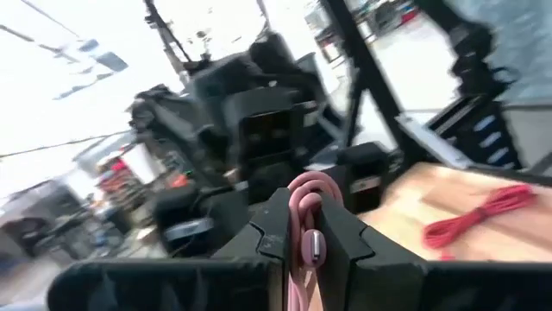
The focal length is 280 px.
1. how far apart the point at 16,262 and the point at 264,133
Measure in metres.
The estimated distance from the point at 264,133 to the point at 16,262 is 5.88 meters.
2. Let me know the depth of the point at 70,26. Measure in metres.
The distance from the camera to the point at 70,26 is 3.61 meters.
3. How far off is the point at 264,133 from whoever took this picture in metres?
As far as I can tell, the point at 264,133 is 0.21 meters from the camera.
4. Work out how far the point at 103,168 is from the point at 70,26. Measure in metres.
The Euclidean distance from the point at 103,168 to the point at 70,26 measures 2.25 meters.
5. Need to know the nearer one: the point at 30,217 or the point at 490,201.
Checking the point at 30,217 against the point at 490,201, the one with less depth is the point at 490,201.
